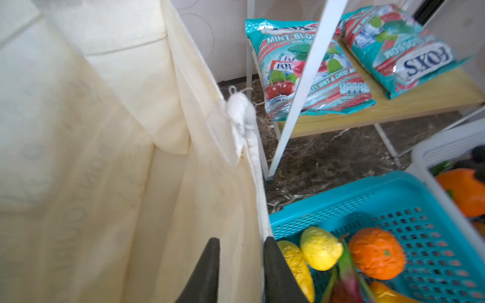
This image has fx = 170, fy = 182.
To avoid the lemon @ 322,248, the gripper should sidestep left.
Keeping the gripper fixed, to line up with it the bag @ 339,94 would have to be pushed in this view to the left.
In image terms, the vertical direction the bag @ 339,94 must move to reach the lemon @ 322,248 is down.
